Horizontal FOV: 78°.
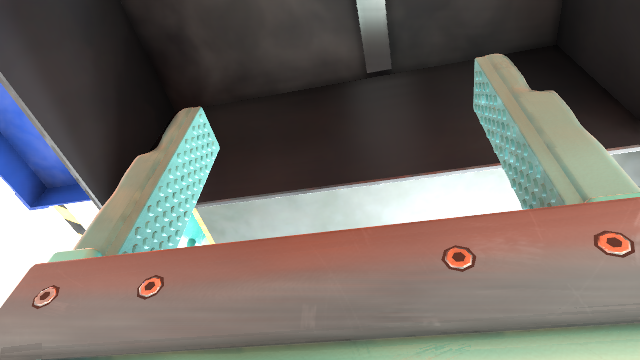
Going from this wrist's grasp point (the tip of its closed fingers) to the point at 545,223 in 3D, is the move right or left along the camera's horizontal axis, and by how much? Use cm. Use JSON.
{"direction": "right", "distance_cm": 2.9}

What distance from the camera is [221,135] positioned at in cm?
30.1

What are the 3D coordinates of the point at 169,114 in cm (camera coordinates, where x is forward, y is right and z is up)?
(34.1, -12.9, 5.6)

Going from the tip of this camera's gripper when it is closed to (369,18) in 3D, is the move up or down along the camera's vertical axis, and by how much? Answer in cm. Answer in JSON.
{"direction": "up", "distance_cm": 9.0}

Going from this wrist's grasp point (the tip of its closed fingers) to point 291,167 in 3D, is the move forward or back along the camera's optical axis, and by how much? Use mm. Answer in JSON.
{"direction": "forward", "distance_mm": 100}

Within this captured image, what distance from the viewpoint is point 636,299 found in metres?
0.05

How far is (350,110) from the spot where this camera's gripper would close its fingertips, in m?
0.14

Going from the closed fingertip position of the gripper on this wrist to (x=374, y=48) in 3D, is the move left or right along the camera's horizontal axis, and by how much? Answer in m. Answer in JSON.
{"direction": "right", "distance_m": 0.036}

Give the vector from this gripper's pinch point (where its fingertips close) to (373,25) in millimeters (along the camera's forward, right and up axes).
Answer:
(142, 34, 86)

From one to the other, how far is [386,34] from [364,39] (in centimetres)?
1.7

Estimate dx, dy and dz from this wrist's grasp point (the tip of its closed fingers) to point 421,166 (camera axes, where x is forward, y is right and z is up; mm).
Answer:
(74, 51, -20)

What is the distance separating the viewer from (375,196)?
41.0cm

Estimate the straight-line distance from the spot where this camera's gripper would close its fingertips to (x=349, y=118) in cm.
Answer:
13.2

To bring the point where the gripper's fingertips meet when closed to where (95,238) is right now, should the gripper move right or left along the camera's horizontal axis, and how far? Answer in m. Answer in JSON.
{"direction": "left", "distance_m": 0.063}

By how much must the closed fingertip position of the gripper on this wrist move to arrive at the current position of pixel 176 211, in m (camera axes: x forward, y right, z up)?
(-0.026, -0.050, -0.037)

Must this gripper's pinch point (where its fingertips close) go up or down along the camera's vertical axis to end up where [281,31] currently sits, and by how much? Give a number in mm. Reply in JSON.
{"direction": "up", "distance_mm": 86}

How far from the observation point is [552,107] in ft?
0.34

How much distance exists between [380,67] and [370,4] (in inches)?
1.95

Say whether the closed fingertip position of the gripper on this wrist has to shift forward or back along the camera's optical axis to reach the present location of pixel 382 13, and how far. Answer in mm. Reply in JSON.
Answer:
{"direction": "forward", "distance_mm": 136}

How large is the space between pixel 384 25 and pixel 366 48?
2.1 cm
